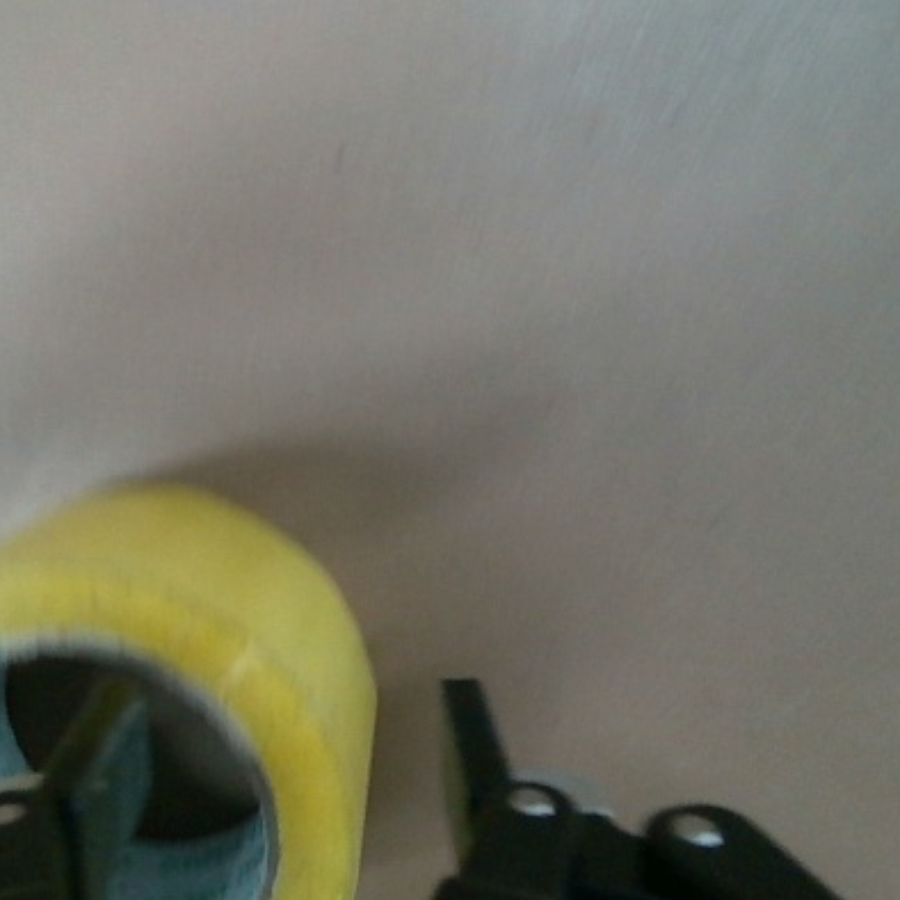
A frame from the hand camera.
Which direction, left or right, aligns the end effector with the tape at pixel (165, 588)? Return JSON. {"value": "left"}
